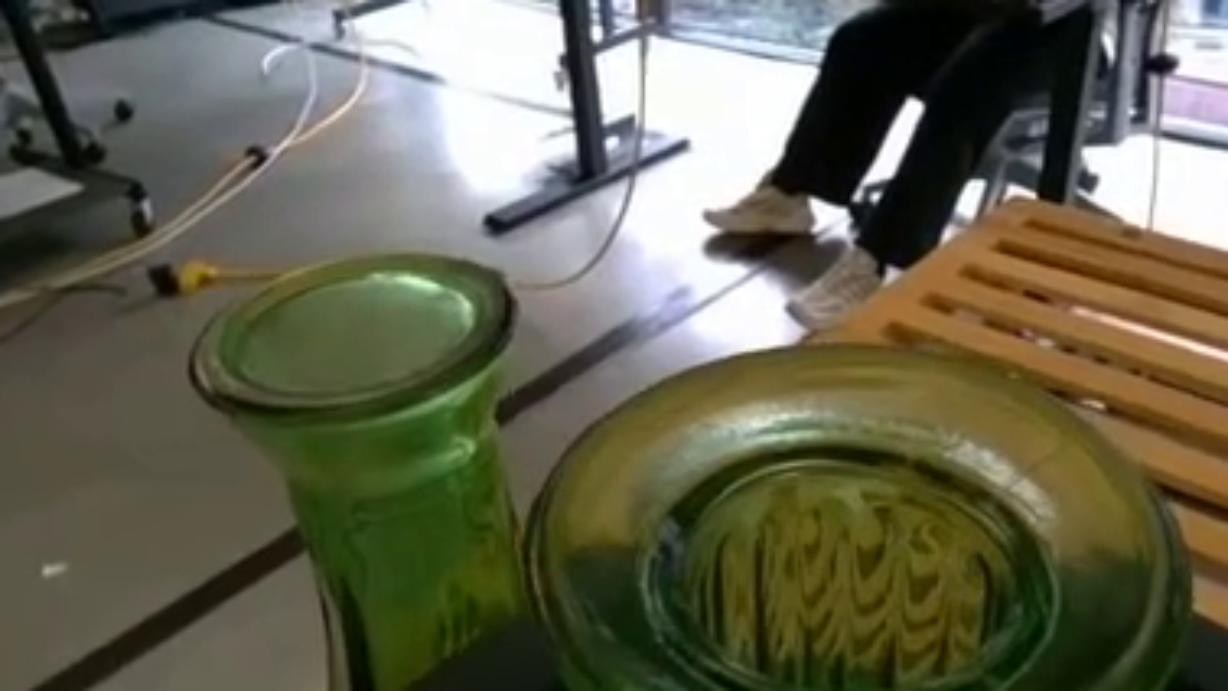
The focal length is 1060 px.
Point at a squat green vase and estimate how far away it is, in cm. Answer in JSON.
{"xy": [864, 591], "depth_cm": 8.0}
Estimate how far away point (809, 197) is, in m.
2.74
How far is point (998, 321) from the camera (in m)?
0.37
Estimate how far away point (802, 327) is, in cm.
236.7
